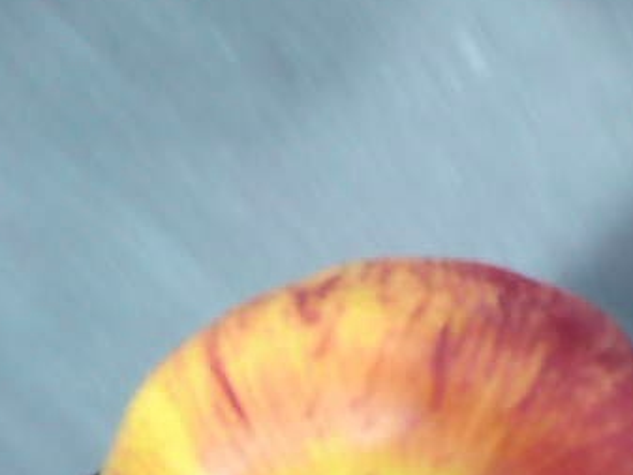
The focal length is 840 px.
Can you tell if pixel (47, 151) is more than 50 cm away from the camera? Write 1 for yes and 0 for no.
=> 0
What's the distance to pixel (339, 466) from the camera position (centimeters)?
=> 6.8 cm.
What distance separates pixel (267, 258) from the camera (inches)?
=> 11.7 in.
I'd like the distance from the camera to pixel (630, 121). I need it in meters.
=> 0.293 m.
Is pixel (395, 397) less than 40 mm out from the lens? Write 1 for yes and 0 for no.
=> 0
